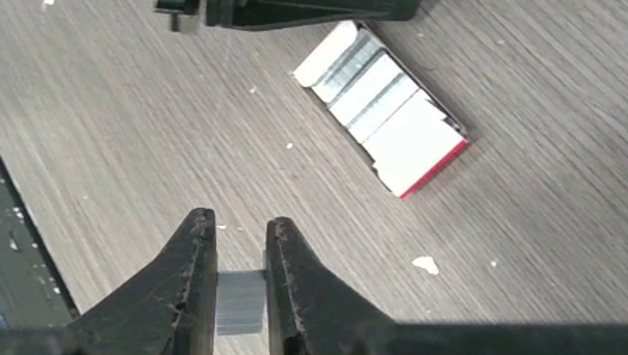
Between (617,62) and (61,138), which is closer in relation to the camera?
(617,62)

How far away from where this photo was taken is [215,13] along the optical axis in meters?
0.222

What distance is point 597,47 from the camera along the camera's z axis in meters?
0.233

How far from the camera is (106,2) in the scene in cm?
34.2

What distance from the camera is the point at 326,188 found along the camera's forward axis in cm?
28.2

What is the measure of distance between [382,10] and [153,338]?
7.78 inches

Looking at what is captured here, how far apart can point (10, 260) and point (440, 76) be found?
29.6cm

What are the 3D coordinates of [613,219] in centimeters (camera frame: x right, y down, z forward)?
(10.8, 1.5, 23.2)

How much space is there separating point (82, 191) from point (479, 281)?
23.0cm

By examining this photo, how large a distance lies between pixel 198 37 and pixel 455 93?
13.7cm

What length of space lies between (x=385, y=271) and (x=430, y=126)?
6.8cm

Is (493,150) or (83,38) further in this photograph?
(83,38)

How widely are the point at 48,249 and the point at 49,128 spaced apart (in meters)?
0.075

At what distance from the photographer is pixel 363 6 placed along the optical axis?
0.795 feet

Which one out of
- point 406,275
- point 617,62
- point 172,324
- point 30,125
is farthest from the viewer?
point 30,125

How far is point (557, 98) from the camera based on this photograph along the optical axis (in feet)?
0.785

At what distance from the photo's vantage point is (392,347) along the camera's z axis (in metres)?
0.035

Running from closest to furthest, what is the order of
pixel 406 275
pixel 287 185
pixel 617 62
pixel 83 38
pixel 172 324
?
pixel 172 324, pixel 617 62, pixel 406 275, pixel 287 185, pixel 83 38

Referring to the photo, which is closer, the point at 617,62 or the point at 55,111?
the point at 617,62

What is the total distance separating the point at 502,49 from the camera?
0.248m

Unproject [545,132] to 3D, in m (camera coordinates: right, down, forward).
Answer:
(0.088, -0.017, 0.242)

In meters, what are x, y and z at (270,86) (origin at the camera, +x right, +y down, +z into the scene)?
(-0.022, -0.045, 0.294)

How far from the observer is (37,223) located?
36.9 centimetres
